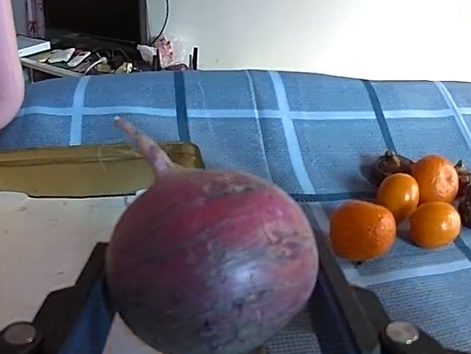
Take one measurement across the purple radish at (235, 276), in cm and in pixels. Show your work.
Actual span ~ 4.7 cm
Edge pixels: (116, 224), (304, 306)
Span in pixels = sqrt((304 - 116)**2 + (306 - 224)**2) = 205 px
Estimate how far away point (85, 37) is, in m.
1.98
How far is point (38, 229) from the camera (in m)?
0.29
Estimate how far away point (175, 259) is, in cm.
8.2
